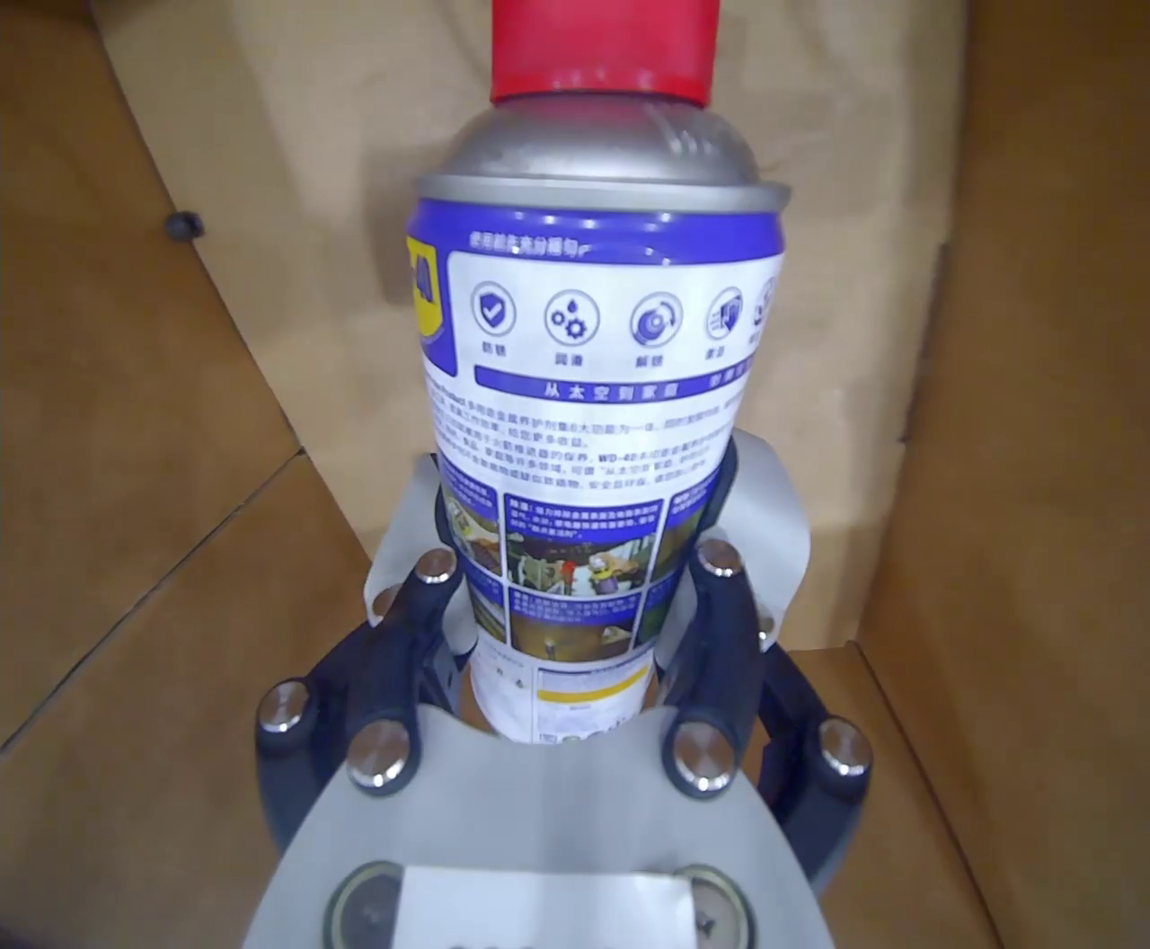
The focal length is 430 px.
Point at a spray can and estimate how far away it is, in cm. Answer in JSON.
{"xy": [597, 235], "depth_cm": 5.2}
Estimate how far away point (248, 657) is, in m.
0.129
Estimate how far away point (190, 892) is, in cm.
9.7
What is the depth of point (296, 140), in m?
0.110
